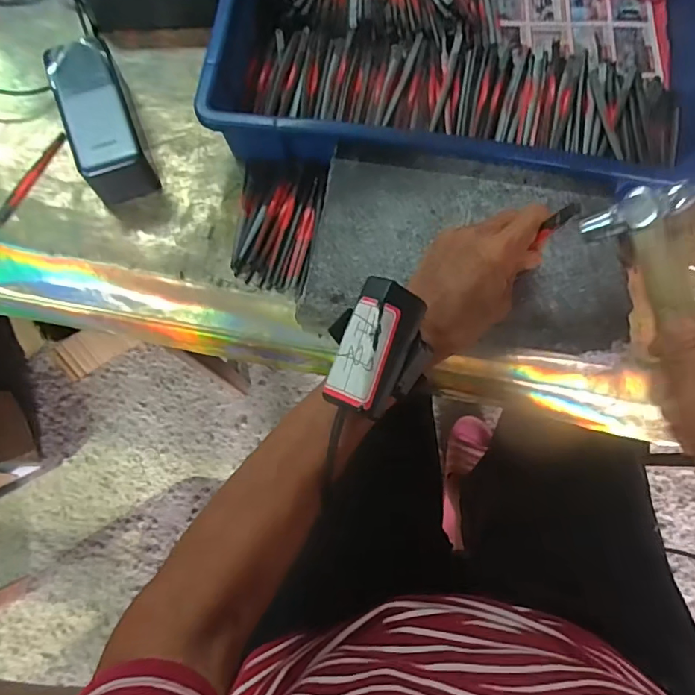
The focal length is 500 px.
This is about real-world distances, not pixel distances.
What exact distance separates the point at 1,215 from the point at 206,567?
14.55 inches

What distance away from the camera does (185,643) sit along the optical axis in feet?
0.74

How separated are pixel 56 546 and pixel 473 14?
3.262 ft

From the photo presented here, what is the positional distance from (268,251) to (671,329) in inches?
11.80

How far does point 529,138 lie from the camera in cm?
42.9

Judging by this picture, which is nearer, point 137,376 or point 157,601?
point 157,601

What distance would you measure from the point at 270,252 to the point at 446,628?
0.31 meters

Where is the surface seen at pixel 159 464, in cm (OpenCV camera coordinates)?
(-34.5, 21.6, 91.6)

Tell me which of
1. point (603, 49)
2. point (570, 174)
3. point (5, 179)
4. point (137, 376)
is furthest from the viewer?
point (137, 376)

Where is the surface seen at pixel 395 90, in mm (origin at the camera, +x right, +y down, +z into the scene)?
(42, -226, 438)

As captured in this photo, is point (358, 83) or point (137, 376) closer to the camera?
point (358, 83)

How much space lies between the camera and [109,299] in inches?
17.16

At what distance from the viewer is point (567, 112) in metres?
0.43

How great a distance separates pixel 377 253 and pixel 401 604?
0.828 feet

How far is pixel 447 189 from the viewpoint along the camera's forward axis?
39.5 cm

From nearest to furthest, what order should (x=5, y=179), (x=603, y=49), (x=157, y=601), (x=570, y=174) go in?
(x=157, y=601) < (x=570, y=174) < (x=5, y=179) < (x=603, y=49)

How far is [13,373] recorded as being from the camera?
0.92m

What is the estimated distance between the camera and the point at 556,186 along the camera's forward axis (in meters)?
0.40

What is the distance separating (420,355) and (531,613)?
22.7cm

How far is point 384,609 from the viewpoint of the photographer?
0.34 m

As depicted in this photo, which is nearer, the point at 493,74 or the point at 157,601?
the point at 157,601

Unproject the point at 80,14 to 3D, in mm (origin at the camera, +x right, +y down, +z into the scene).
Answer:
(-250, -312, 466)

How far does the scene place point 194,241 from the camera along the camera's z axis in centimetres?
43.7
